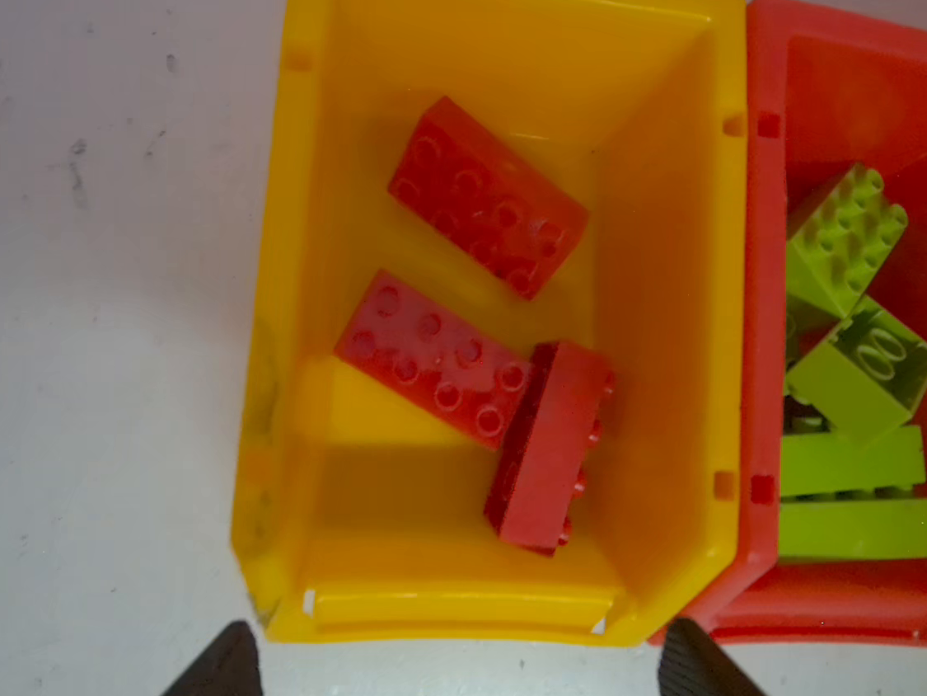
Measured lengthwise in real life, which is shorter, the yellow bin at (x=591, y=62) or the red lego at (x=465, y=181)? red lego
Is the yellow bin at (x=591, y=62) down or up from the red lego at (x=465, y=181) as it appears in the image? up
